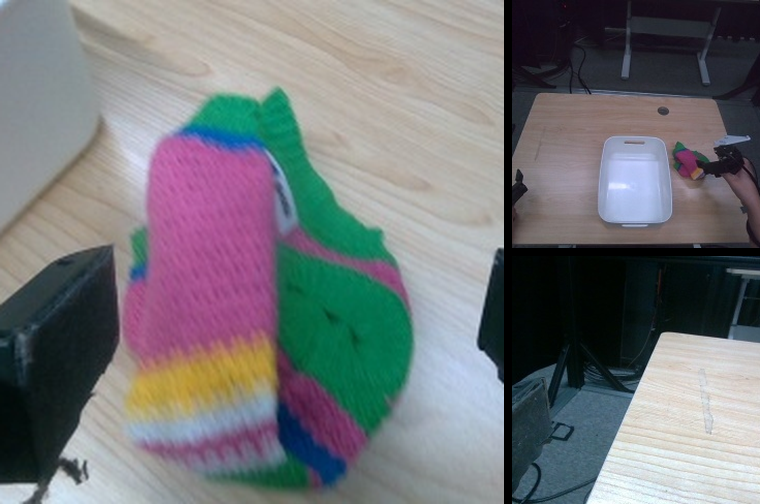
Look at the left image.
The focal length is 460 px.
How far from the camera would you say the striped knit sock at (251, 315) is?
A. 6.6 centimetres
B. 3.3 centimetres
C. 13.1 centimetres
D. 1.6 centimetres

C

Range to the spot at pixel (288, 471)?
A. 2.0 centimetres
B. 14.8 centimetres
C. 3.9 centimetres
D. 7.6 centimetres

B

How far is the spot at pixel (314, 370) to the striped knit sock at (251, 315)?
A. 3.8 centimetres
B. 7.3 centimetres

A

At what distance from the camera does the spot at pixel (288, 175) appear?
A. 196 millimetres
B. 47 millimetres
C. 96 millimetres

A

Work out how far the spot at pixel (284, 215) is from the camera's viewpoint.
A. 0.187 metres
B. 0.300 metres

A

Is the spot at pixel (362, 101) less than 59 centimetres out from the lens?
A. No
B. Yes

B

